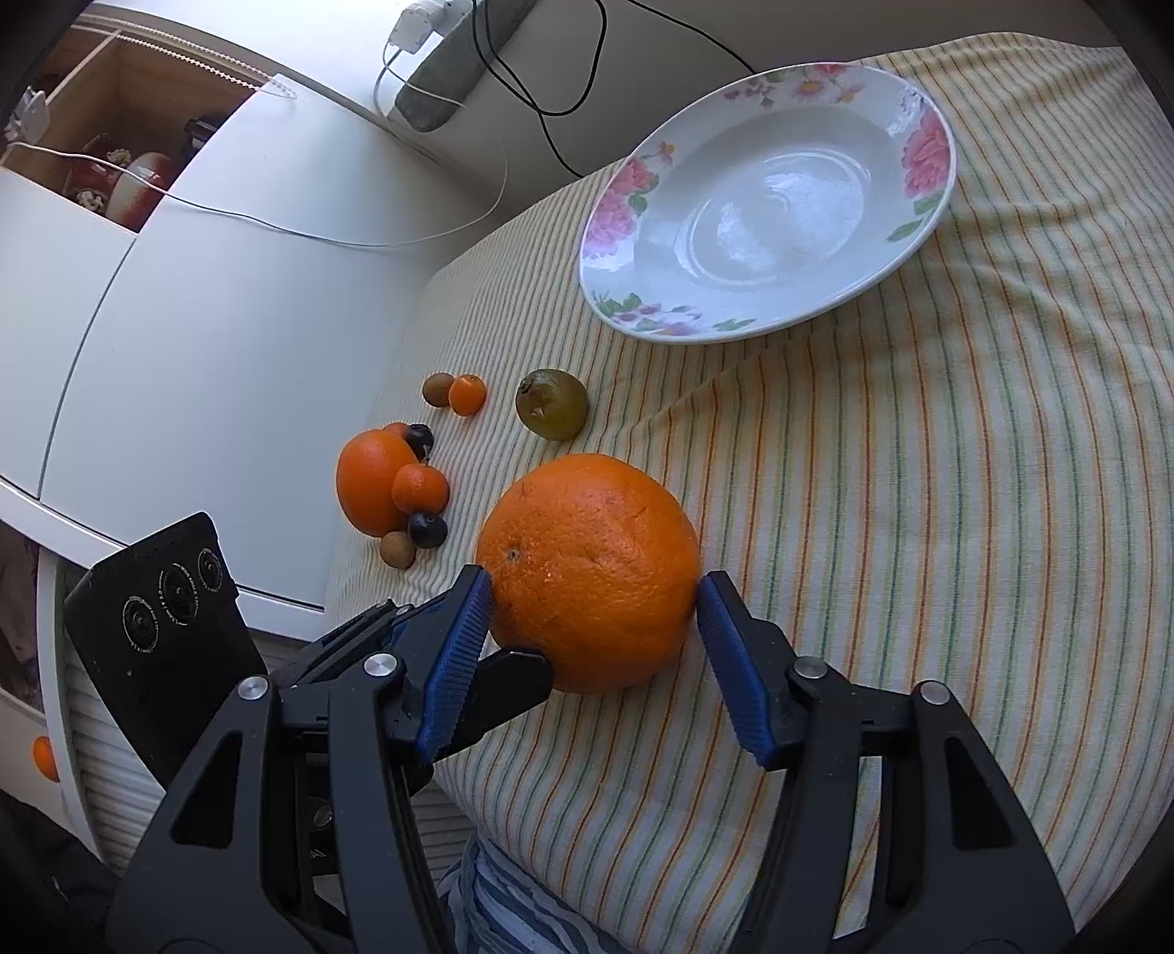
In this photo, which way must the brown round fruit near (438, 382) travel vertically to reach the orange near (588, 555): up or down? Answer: down
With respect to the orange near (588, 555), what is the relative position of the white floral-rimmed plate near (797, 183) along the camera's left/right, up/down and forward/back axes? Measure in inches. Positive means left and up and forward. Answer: (-3.6, 5.7, 1.8)
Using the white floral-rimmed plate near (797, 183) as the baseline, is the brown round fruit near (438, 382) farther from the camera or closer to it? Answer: farther
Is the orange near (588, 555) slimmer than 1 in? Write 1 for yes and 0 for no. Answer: 0
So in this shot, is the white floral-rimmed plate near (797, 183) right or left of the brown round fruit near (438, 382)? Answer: right
